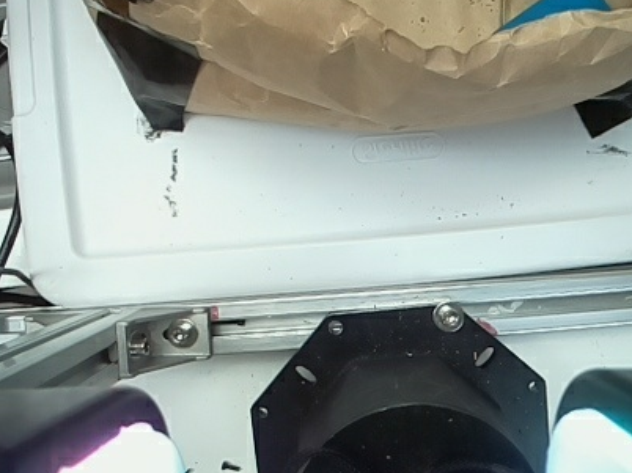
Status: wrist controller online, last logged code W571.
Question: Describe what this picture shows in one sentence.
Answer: A close view of a white plastic surface with crumpled brown paper fixed to it by black tape, next to a silver metal frame and a black plate with angled corners, with two dark gripper fingers at the bottom edge.

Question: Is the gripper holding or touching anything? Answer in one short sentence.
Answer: The gripper doesn't appear to be holding anything.

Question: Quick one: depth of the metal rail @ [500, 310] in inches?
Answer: 10.9

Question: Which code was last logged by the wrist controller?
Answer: W571

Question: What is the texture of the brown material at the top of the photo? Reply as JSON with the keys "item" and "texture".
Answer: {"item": "brown paper", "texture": "crumpled and creased"}

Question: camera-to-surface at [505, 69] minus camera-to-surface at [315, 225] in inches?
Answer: -5.0

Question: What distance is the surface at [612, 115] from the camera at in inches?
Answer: 10.4

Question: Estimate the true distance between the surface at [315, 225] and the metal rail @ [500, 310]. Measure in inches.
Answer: 4.4

